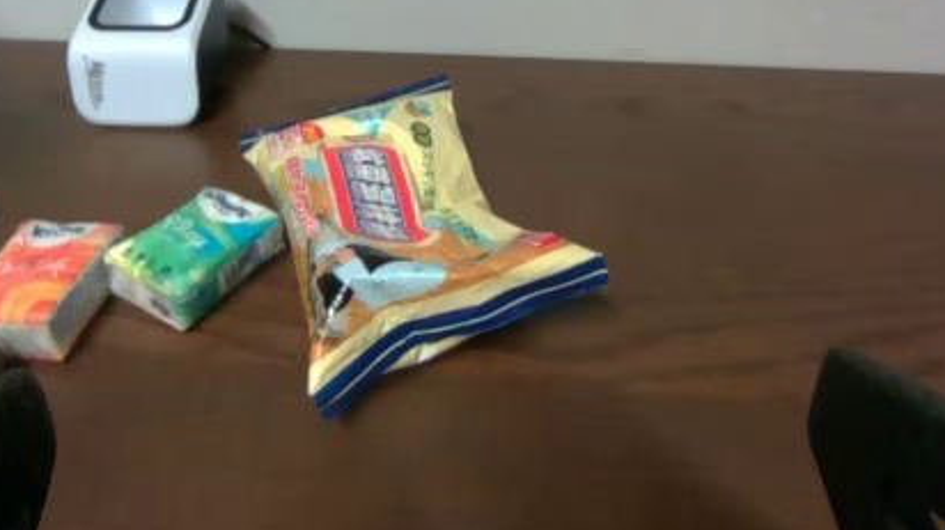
**Question:** is the small green packet at 191,255 thinner than 20 mm across
Reply YES or NO.
**Answer:** NO

